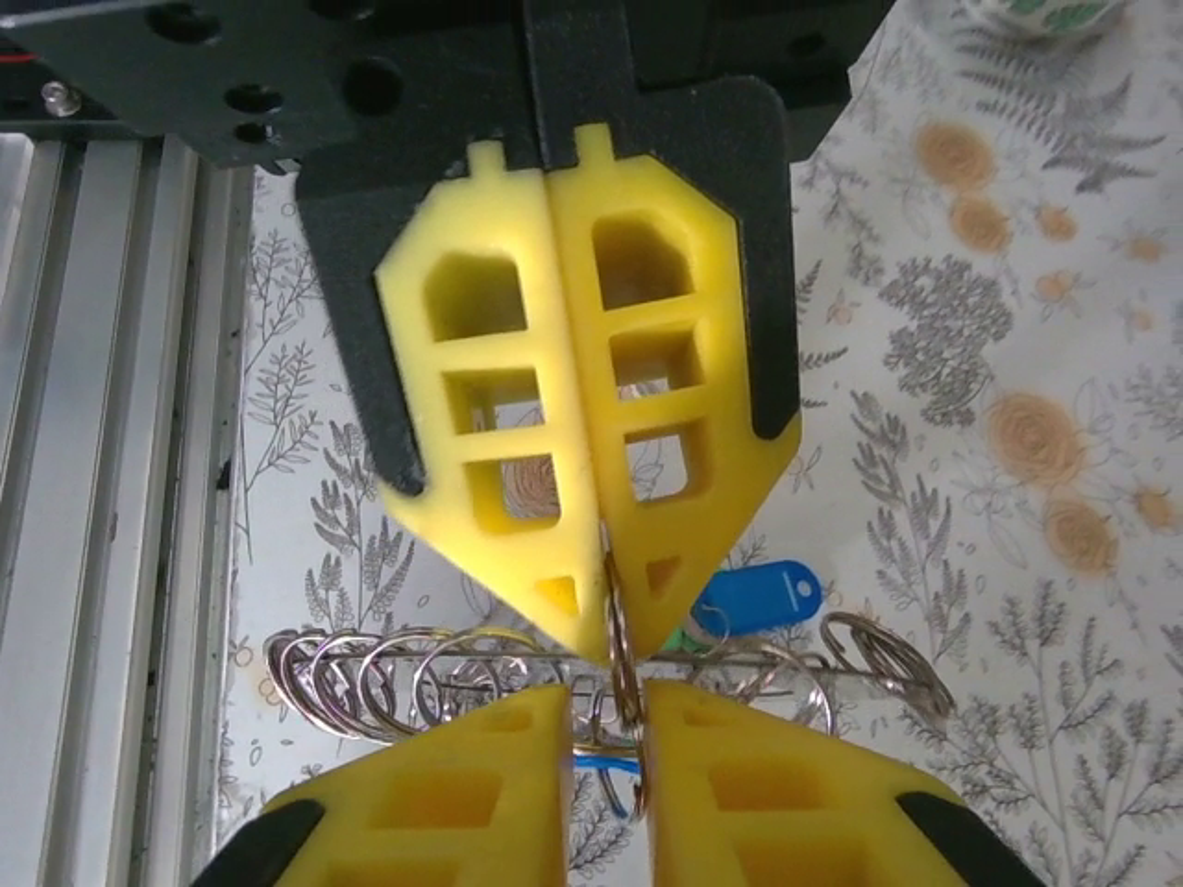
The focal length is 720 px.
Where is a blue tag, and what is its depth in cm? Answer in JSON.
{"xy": [769, 595], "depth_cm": 24.6}
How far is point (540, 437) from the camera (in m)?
0.083
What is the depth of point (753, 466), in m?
0.087
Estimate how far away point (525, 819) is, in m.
0.061
